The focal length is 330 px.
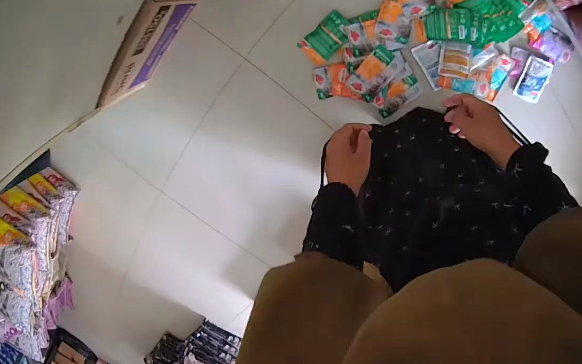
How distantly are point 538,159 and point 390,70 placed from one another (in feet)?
1.854

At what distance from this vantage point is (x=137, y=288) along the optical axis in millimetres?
1532

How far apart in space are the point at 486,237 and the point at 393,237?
192 mm

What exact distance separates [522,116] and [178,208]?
3.932ft

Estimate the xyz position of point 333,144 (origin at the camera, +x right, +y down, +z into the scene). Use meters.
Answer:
(0.061, -0.055, 0.474)

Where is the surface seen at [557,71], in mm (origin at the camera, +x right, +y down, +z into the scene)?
(729, -367, 688)

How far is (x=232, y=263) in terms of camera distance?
3.990 feet

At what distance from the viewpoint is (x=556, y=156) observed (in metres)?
0.830

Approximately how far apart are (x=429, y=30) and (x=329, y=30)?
256mm

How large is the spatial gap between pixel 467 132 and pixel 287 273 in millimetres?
301

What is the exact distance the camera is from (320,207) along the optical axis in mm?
450

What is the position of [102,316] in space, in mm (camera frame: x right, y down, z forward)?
(-1324, 807, 1841)

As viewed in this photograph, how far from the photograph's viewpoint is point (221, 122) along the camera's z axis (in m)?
0.981

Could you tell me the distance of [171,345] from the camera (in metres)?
1.559

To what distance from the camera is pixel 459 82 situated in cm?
78.0

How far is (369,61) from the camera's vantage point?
0.814 metres

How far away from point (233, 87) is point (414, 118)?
20.51 inches

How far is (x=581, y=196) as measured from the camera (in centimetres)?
85.3

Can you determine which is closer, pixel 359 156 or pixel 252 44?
pixel 359 156
